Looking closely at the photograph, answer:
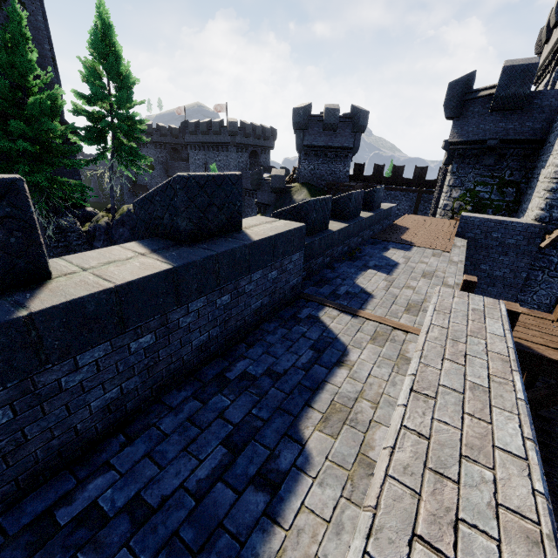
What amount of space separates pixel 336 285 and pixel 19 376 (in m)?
6.12

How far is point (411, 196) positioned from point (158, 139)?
46249 mm

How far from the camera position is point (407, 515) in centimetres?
164

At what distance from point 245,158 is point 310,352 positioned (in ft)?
146

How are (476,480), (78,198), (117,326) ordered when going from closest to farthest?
(476,480) < (117,326) < (78,198)

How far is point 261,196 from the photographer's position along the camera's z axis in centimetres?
3086

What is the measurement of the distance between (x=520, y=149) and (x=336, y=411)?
1823cm

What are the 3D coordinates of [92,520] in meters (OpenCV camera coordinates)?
(-1.61, 2.09, 2.41)

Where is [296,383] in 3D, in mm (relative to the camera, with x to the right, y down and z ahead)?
(242, 1484, 3975)

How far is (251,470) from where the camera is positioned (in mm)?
2836

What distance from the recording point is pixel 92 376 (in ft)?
9.21

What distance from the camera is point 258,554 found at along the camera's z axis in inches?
88.0

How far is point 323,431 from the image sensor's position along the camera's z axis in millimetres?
3314

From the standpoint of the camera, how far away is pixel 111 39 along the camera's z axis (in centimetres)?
1808

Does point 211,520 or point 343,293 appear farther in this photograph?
point 343,293

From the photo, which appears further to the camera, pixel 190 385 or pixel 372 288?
pixel 372 288

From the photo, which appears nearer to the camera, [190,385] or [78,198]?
[190,385]

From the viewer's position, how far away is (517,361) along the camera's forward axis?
3059 millimetres

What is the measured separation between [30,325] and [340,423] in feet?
10.8

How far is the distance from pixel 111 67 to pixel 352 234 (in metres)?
19.6

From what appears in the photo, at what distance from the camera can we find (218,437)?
316 centimetres

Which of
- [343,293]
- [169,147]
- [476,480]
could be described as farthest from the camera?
[169,147]

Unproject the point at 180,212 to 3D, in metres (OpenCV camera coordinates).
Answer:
(-1.41, -0.95, 3.97)
